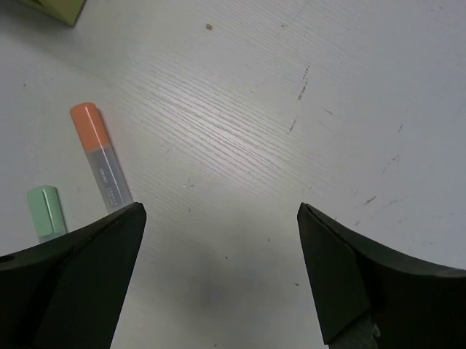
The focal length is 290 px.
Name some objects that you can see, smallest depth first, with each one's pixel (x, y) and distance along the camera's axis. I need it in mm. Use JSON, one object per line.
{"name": "green marker", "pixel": [44, 204], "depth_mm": 256}
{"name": "orange and gray marker", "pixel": [90, 129], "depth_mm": 257}

